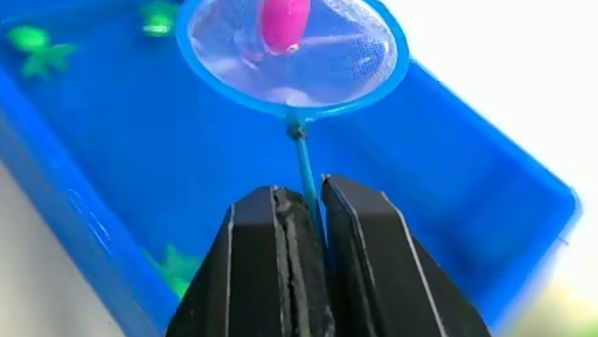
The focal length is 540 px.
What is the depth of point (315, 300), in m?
0.064
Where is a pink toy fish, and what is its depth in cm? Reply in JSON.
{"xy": [286, 6], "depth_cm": 17.7}
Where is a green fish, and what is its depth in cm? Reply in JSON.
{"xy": [32, 40], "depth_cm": 28.9}
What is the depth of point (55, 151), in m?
0.193
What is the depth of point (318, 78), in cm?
16.5
